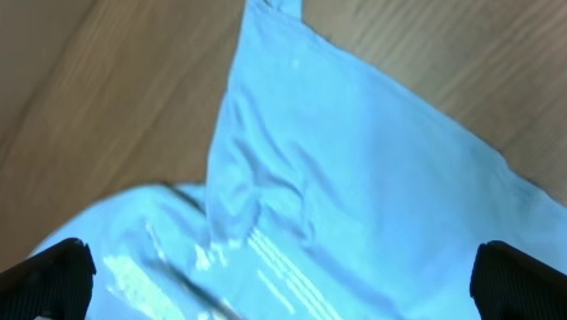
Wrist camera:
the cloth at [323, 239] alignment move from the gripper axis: 4.2 cm right, 22.6 cm down.
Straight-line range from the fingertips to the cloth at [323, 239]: 34.8 cm.
